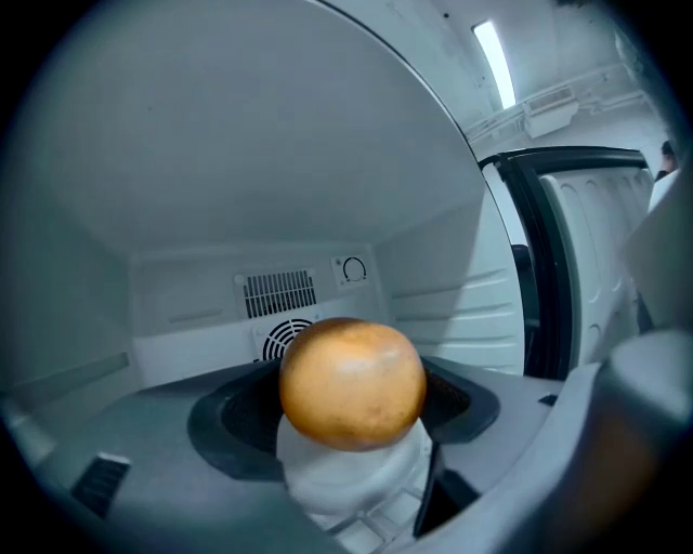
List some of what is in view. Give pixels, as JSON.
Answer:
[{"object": "orange", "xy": [353, 381]}]

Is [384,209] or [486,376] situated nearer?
[486,376]

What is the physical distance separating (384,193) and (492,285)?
16.6 cm

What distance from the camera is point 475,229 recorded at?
165 mm

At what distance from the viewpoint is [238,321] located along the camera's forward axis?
0.508 ft

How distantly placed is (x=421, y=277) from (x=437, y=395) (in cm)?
18.3

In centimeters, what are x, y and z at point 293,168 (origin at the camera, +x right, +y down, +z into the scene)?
(-3.3, -6.9, 9.0)

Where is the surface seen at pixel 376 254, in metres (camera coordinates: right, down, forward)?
(0.053, -0.040, 0.293)

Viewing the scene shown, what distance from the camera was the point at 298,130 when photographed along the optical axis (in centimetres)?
6.3

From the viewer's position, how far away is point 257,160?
75mm

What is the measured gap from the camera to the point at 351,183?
0.387 ft

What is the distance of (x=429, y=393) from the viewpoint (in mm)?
80

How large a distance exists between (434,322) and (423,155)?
0.708 feet

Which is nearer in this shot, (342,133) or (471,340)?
(342,133)

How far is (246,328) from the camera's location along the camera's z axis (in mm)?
158

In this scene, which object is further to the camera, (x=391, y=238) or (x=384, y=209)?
(x=391, y=238)

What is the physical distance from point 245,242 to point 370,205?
14.7 centimetres

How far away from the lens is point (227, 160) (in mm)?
66
